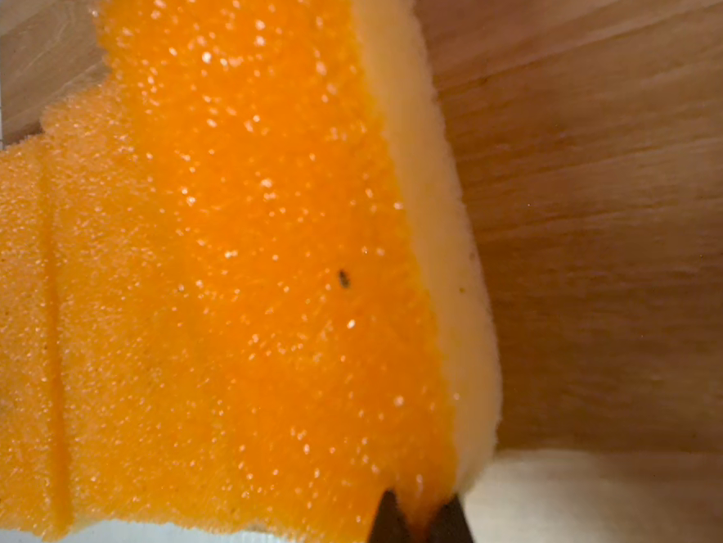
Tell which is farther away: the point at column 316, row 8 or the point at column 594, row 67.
The point at column 594, row 67.
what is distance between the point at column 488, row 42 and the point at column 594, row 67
2.4 cm.
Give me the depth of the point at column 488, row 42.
11.6 cm.
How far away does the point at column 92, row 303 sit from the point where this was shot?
16.8 cm.
